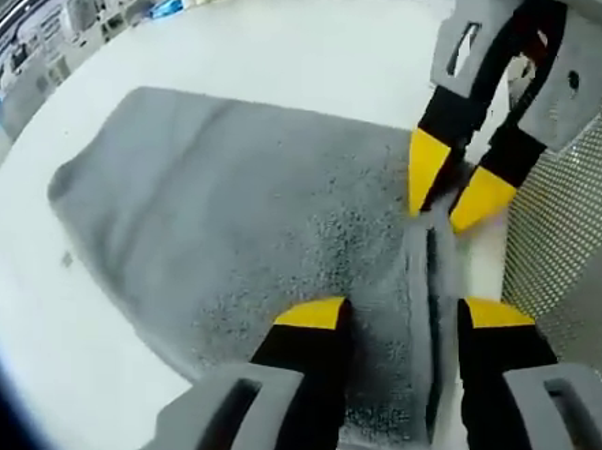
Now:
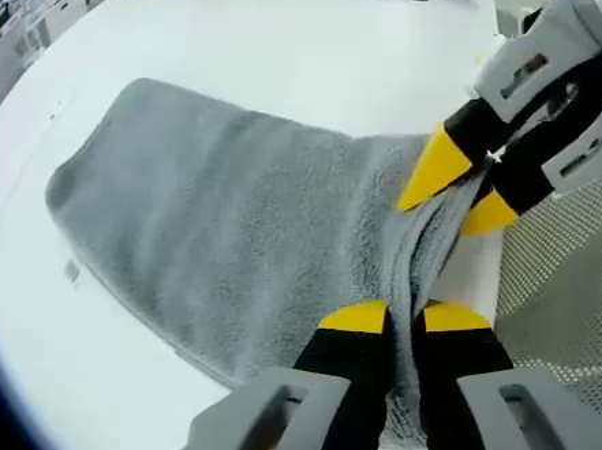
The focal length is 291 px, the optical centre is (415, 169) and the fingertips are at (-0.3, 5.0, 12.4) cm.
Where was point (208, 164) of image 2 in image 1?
[195, 153]
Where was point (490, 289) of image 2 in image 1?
[494, 278]
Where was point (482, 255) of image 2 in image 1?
[484, 239]
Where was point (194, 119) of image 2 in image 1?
[182, 113]
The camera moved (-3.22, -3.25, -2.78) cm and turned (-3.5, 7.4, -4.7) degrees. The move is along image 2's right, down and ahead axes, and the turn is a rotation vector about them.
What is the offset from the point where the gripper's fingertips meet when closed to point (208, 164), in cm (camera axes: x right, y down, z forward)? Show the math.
In image 1: (195, 153)
Lens distortion: too large to triangulate
Depth ≈ 16.6 cm
Right of the camera ≈ -14.6 cm
Down from the camera ≈ -0.4 cm
Offset = (right, down, depth) − fingertips = (-14.6, -0.4, 16.6) − (-0.3, 5.0, 12.4) = (-14.3, -5.4, 4.2) cm
If I closed now, would that point be between the fingertips? no
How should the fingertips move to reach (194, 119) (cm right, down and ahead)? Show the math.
In image 1: (182, 113)
Lens distortion: too large to triangulate
Depth ≈ 18.5 cm
Right of the camera ≈ -18.2 cm
Down from the camera ≈ -4.1 cm
Offset = (right, down, depth) − fingertips = (-18.2, -4.1, 18.5) − (-0.3, 5.0, 12.4) = (-17.9, -9.1, 6.1) cm
If I closed now, would that point be between the fingertips? no
